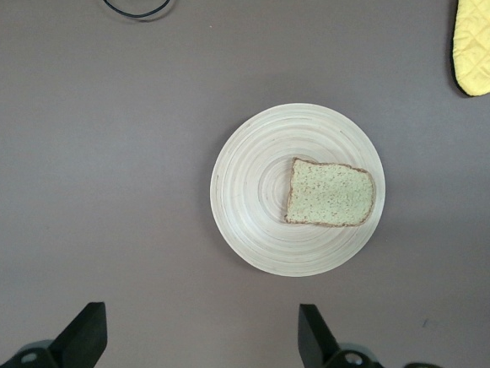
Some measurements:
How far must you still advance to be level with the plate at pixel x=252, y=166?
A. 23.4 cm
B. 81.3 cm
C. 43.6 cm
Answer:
C.
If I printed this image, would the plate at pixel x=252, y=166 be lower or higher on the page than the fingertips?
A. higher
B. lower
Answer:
A.
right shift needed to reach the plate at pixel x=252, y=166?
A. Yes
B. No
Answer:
A.
